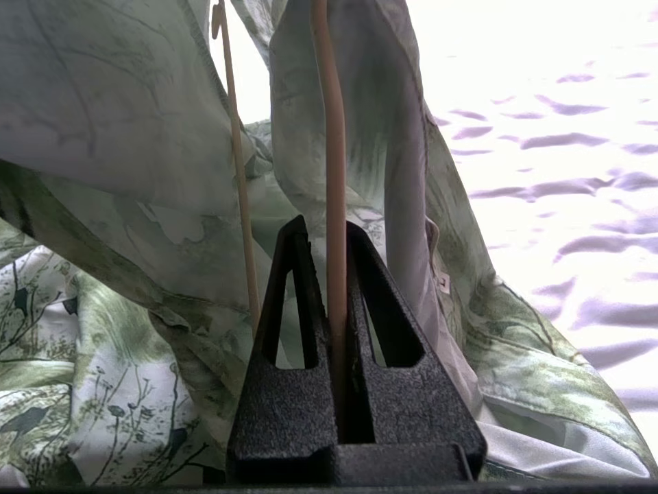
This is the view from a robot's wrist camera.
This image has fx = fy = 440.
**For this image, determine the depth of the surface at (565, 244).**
about 348 millimeters

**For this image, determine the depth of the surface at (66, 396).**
about 223 millimeters

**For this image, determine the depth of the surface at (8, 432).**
about 201 millimeters

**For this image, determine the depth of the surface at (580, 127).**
about 446 millimeters

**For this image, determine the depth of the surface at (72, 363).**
about 268 millimeters

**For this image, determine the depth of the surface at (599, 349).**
about 286 millimeters

